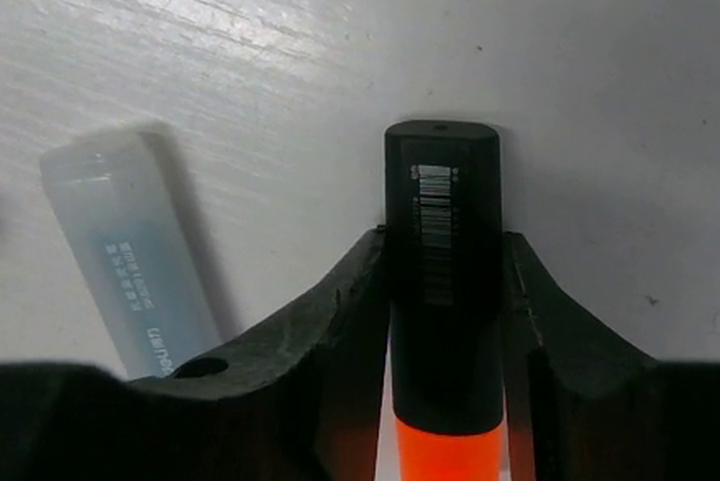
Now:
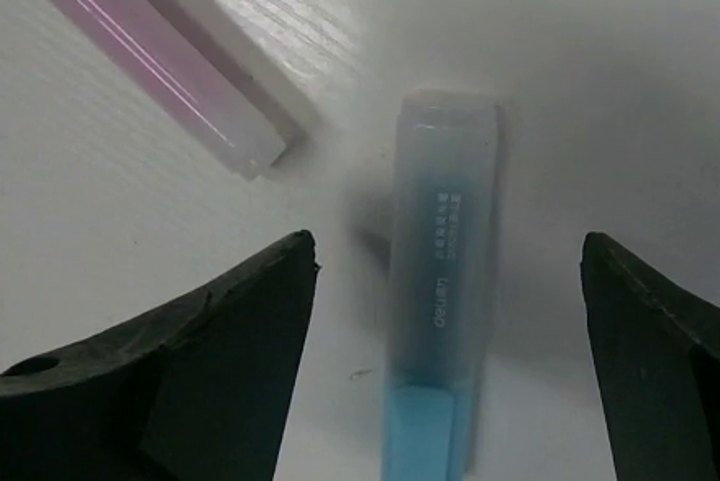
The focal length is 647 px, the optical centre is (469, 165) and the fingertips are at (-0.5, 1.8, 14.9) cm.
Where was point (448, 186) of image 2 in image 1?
[116, 235]
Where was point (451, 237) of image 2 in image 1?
[140, 286]
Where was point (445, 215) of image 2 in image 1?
[123, 266]
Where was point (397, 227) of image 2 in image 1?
[94, 287]
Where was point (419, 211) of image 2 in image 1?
[104, 267]
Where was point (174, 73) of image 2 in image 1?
out of view
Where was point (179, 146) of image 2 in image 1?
out of view
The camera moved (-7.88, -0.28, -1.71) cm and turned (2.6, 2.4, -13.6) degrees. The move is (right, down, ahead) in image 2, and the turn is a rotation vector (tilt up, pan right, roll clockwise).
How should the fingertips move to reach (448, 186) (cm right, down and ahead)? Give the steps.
Match in image 1: (116, 235)
Lens distortion: small
Corrected for the turn = (116, 235) rotated by (-2.6, -2.4, 13.6) degrees = (69, 176)
Shift in x = 69 - 448 = -379 px
Pixels from centre = 69 - 469 = -400 px
Depth = (focal length * move right - pixels from centre * move ahead) / shift = (647 * (-7.88) - (-400) * (-1.71)) / (-379) = (-5098.36 - 684) / (-379) = -5782.36 / (-379) = 15.3 cm
Right of the camera = (x - centre x) * depth / focal length = (448 - 469) * 15.3 / 647 = -0.5 cm
Down from the camera = (y - centre y) * depth / focal length = (186 - 165) * 15.3 / 647 = 0.5 cm
From the fingertips = (right, down, depth) - fingertips = (-0.5, 0.5, 15.3) - (-0.5, 1.8, 14.9) = (0.0, -1.3, 0.4) cm
Would the fingertips close on that exact spot? maybe
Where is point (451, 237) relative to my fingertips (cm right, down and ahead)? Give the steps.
Match in image 1: (140, 286)
Lens distortion: small
Corrected for the turn = (140, 286) rotated by (-2.6, -2.4, 13.6) degrees = (79, 233)
Shift in x = 79 - 451 = -372 px
Pixels from centre = 79 - 469 = -390 px
Depth = (focal length * move right - pixels from centre * move ahead) / shift = (647 * (-7.88) - (-390) * (-1.71)) / (-372) = (-5098.36 - 666.9) / (-372) = -5765.26 / (-372) = 15.5 cm
Right of the camera = (x - centre x) * depth / focal length = (451 - 469) * 15.5 / 647 = -0.4 cm
Down from the camera = (y - centre y) * depth / focal length = (237 - 165) * 15.5 / 647 = 1.7 cm
From the fingertips = (right, down, depth) - fingertips = (-0.4, 1.7, 15.5) - (-0.5, 1.8, 14.9) = (0.1, -0.1, 0.6) cm
Would the fingertips close on that exact spot? yes
